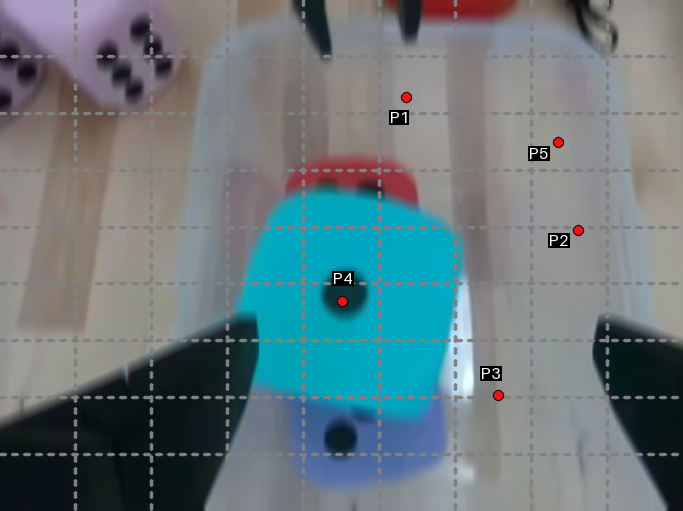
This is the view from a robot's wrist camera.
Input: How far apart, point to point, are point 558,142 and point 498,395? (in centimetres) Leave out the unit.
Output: 20.3
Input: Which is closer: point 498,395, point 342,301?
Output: point 342,301
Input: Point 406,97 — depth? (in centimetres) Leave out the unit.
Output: 37.2
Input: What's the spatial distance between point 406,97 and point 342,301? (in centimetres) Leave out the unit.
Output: 25.3
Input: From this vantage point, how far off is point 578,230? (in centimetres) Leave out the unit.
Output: 33.6
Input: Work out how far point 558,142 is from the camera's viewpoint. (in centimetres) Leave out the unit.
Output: 35.5
